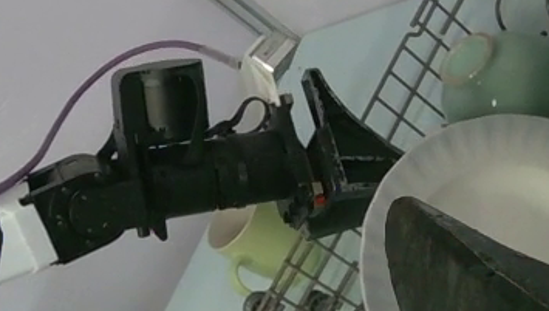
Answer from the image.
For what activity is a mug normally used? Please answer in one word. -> Drinking
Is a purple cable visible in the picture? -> Yes, a purple cable is visible.
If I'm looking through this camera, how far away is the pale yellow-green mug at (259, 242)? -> About 67.1 cm.
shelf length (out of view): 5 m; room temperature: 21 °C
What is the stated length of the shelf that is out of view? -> The stated length of the shelf is 5 m.
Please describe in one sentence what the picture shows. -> The picture shows a black robotic arm with a gripper beside a wire rack, together with a pale plate and green-toned mugs.
